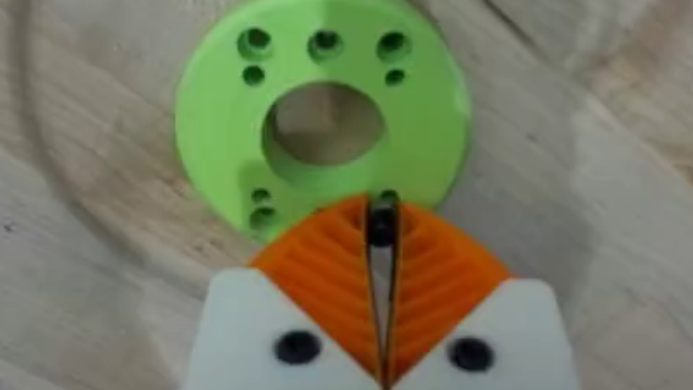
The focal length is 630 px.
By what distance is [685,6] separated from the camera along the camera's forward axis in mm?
185

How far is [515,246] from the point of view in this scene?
231 millimetres

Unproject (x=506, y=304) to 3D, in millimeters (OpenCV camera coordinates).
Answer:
(38, 26, 150)

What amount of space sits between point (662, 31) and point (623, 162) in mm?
46

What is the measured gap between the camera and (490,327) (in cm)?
14.3

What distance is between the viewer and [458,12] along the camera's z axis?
187 millimetres

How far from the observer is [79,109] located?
203mm

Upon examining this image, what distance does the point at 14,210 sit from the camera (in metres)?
0.22

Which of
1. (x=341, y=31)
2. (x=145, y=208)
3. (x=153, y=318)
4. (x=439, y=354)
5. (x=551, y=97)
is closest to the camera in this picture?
(x=439, y=354)

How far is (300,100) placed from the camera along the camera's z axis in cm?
20.0

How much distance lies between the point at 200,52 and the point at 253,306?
7.1cm

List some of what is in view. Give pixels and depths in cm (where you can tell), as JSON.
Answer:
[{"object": "lime-green disc", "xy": [324, 117], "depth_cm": 20.3}, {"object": "small dark screw", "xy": [382, 222]}]

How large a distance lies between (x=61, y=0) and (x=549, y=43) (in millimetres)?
146

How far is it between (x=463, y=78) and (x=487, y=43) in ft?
0.04

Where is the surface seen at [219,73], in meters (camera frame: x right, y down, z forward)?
(-0.035, -0.034, 0.176)

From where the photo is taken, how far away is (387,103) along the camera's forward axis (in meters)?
0.18

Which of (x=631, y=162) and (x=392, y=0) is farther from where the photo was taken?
(x=631, y=162)

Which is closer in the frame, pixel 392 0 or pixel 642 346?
pixel 392 0
